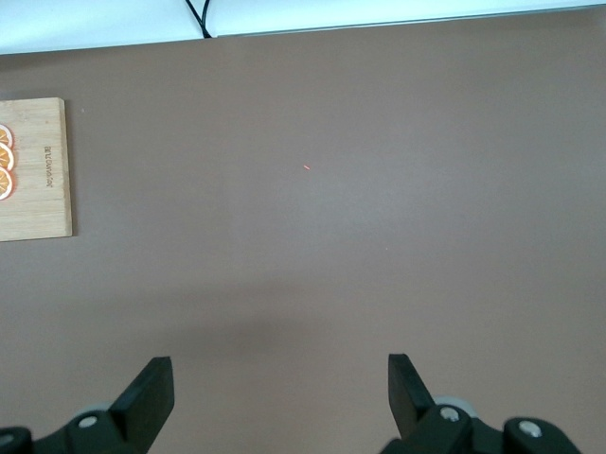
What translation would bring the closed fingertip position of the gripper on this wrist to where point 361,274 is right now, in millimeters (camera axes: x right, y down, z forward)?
(105, 19, 458)

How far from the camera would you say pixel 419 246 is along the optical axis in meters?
0.621

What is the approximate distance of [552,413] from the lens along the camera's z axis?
24.19 inches

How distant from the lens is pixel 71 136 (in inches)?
24.78

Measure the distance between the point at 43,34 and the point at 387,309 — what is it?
747 mm

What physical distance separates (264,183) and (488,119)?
0.397 meters

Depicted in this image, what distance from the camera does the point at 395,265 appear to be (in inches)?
24.46

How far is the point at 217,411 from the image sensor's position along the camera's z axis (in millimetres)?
620

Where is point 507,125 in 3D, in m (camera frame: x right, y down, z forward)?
(0.345, -0.177, 0.622)

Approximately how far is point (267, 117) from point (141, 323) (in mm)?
413

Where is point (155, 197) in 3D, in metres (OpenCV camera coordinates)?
(-0.257, -0.054, 0.627)

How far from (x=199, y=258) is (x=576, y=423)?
69.6 cm

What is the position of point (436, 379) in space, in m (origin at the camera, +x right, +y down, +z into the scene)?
(0.221, 0.257, 0.617)

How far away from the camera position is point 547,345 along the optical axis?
0.617m

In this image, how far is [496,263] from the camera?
619 mm

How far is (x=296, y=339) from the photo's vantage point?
24.45 inches

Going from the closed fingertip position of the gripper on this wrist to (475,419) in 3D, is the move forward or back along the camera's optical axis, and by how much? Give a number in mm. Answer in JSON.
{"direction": "back", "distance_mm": 60}

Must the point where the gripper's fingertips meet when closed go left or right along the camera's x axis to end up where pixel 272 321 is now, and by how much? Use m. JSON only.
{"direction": "left", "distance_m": 0.045}

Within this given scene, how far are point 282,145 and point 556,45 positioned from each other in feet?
1.640

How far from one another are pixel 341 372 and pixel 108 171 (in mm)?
527

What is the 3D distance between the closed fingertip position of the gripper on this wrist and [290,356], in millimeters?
483

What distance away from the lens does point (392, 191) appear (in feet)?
2.044
